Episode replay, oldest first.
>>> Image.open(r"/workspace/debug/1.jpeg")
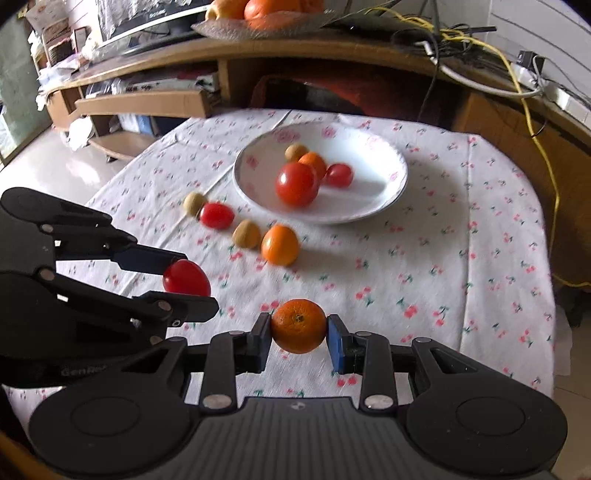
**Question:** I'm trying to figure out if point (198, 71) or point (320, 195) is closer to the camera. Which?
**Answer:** point (320, 195)

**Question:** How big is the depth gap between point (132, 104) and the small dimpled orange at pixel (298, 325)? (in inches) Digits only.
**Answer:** 14.1

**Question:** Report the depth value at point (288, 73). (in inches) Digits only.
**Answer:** 17.0

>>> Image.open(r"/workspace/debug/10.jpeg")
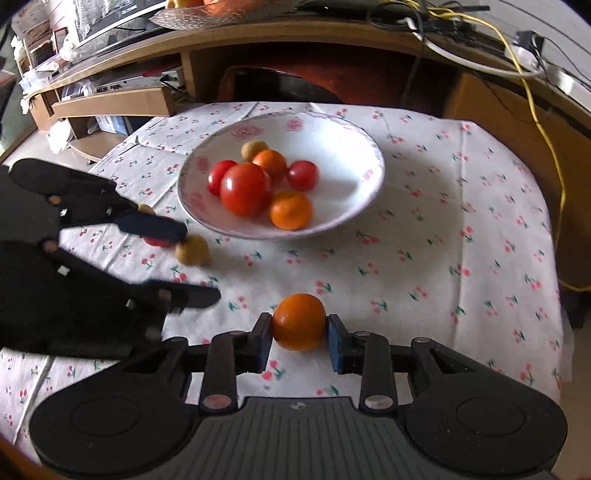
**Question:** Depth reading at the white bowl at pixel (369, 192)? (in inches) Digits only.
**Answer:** 7.9

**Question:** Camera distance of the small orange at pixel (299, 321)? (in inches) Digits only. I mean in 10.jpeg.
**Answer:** 5.2

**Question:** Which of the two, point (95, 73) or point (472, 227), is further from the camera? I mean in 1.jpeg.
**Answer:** point (95, 73)

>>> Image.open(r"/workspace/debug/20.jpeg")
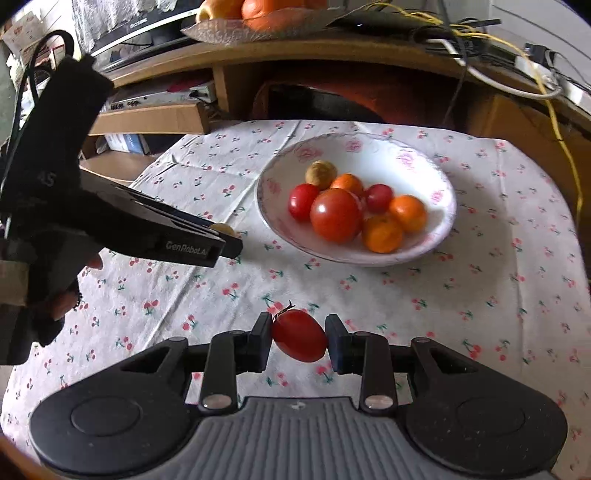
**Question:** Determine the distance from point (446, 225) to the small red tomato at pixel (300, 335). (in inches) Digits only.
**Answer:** 6.0

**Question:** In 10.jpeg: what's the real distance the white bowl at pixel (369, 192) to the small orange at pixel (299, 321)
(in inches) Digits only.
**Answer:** 4.6

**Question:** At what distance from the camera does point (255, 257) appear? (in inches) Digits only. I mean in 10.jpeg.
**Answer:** 8.3

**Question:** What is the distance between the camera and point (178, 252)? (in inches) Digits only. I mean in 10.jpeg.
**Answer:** 7.6

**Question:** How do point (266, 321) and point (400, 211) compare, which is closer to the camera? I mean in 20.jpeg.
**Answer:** point (266, 321)

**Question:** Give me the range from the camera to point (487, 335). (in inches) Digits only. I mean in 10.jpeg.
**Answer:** 6.2

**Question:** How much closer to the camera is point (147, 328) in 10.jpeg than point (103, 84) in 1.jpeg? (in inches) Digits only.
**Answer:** 17.4

